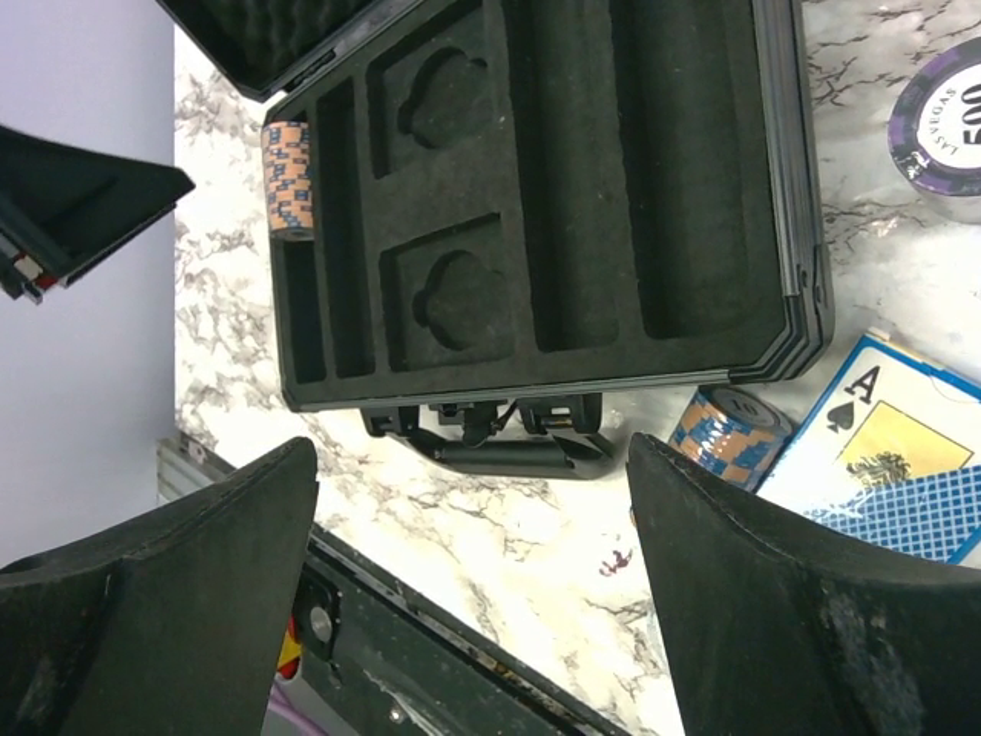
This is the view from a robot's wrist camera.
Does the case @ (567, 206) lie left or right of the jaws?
right
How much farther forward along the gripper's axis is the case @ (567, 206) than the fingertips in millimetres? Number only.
151
